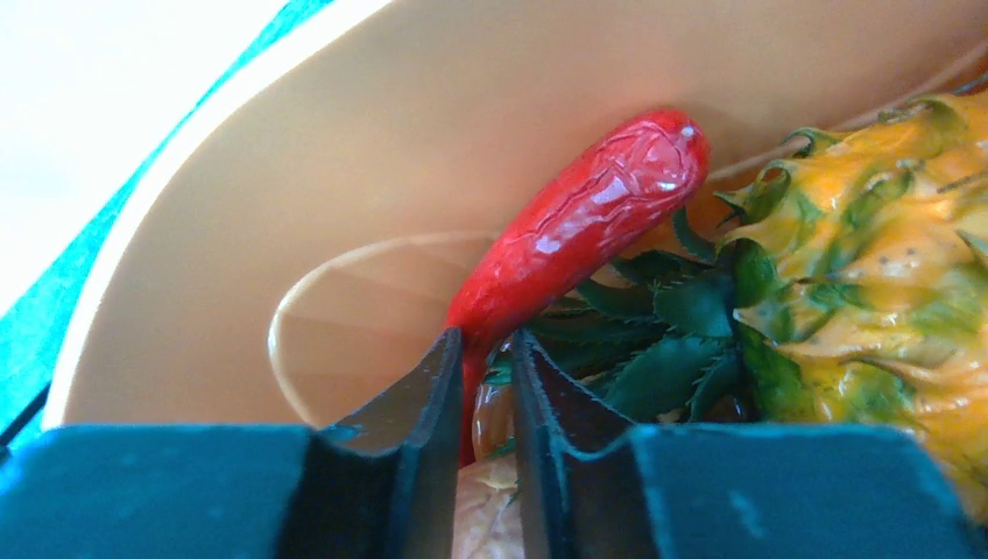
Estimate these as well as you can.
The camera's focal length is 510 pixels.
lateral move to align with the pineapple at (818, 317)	Right 6.4 cm
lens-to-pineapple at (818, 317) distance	9.6 cm
